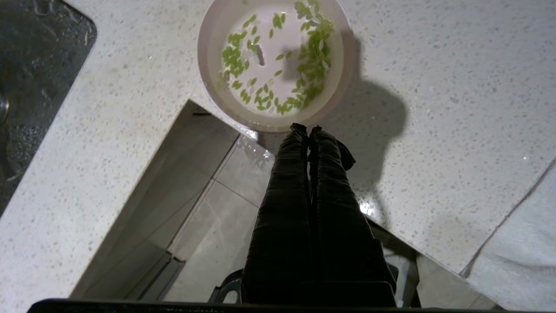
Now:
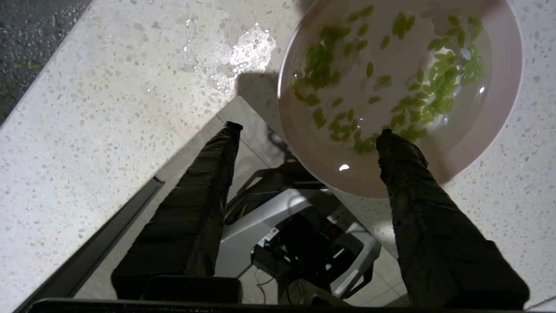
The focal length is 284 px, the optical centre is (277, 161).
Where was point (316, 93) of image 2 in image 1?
[238, 79]
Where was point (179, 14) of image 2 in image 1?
[139, 55]
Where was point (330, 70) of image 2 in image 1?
[241, 61]
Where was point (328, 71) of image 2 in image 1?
[240, 62]
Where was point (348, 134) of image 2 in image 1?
[269, 103]
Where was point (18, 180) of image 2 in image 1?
[41, 206]
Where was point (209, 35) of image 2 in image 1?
[160, 64]
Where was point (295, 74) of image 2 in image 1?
[219, 71]
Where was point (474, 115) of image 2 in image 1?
[342, 58]
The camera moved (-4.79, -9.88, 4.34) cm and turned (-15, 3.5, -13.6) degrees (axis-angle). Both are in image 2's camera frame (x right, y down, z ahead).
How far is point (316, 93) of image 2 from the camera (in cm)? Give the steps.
In image 1: (238, 79)
Lens distortion: small
Corrected for the turn = (238, 79) rotated by (15, -3.5, 13.6) degrees = (247, -21)
Parallax in y = -21 − 93 = -114 px
Pixels from centre = -21 − 161 = -182 px
Depth = (focal length × move down − pixels from centre × move ahead) ÷ parallax = (284 × (-9.88) − (-182) × 4.34) ÷ (-114) = (-2805.92 − (-789.88)) ÷ (-114) = -2016.04 ÷ (-114) = 17.7 cm
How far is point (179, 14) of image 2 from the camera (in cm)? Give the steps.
In image 1: (139, 55)
Lens distortion: small
Corrected for the turn = (139, 55) rotated by (15, -3.5, 13.6) degrees = (136, -87)
Parallax in y = -87 − 14 = -101 px
Pixels from centre = -87 − 161 = -248 px
Depth = (focal length × move down − pixels from centre × move ahead) ÷ parallax = (284 × (-9.88) − (-248) × 4.34) ÷ (-101) = (-2805.92 − (-1076.32)) ÷ (-101) = -1729.6 ÷ (-101) = 17.1 cm
